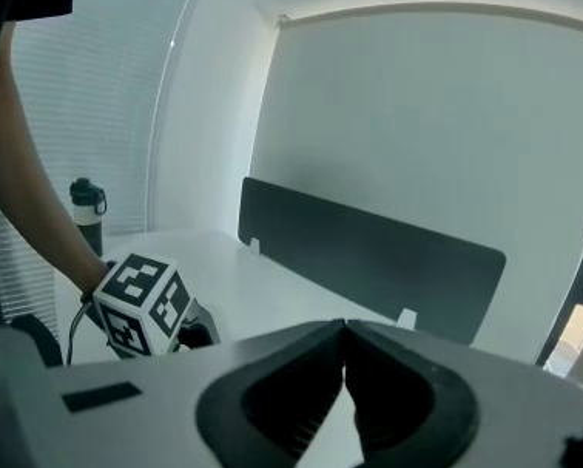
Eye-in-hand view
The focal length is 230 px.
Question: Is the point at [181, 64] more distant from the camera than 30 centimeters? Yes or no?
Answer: Yes

